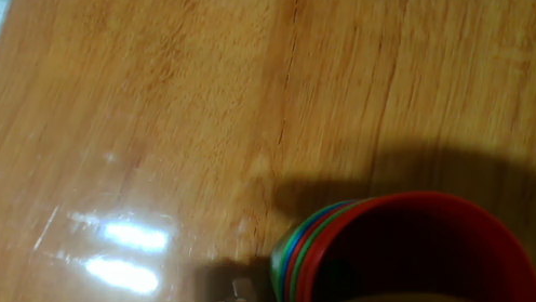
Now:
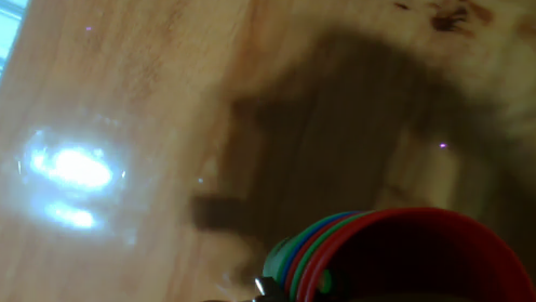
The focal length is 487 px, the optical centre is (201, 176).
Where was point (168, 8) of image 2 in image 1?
out of view
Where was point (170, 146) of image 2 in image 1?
[202, 141]
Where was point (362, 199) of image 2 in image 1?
[480, 196]
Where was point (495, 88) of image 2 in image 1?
out of view
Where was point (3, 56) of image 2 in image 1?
out of view
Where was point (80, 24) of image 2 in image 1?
out of view
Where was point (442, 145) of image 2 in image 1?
out of view
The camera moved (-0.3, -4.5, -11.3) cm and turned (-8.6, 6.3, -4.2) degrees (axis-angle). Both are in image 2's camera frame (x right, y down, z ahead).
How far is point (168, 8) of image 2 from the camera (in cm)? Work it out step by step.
In image 1: out of view, so can't triangulate
Depth by eye ≈ 40.8 cm
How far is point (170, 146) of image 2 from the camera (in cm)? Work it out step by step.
In image 1: (202, 141)
Lens distortion: small
With the camera's turn undone = (202, 141) rotated by (8.6, -6.3, 4.2) degrees = (153, 64)
Parallax in y = 64 - 146 = -82 px
Pixels from centre = 64 - 176 = -112 px
Depth = (focal length * move down - pixels from centre * move ahead) / parallax = (487 * (-4.5) - (-112) * (-11.3)) / (-82) = (-2191.5 - 1265.6) / (-82) = -3457.1 / (-82) = 42.2 cm
